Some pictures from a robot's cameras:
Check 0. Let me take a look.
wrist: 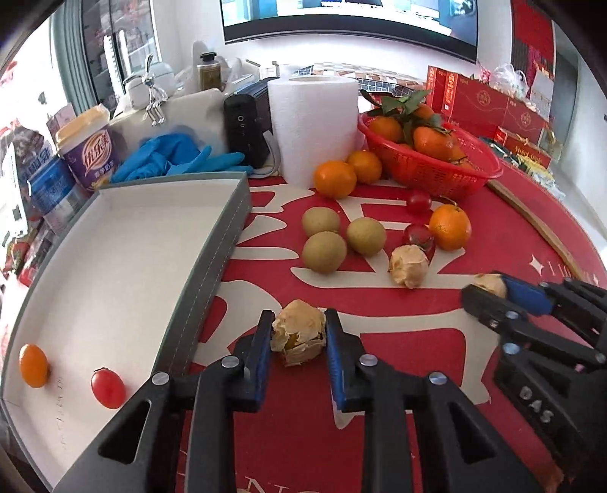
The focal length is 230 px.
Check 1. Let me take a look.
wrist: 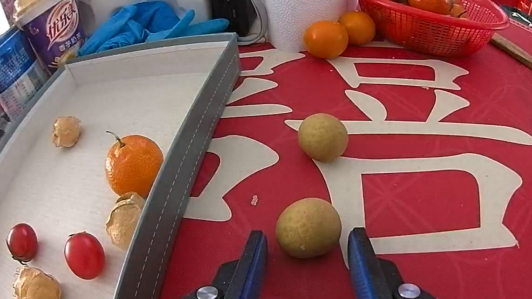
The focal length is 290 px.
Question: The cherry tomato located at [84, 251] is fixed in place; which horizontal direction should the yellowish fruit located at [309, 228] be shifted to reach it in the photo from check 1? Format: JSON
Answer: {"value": "left"}

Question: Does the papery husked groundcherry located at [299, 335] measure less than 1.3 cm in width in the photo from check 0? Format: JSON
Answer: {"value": false}

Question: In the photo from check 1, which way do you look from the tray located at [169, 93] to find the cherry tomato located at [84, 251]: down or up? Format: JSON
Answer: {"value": "down"}

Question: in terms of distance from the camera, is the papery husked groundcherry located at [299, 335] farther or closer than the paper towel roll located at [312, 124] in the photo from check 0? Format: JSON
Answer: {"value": "closer"}

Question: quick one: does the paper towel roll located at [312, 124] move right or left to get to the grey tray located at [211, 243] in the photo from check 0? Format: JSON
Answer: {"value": "left"}

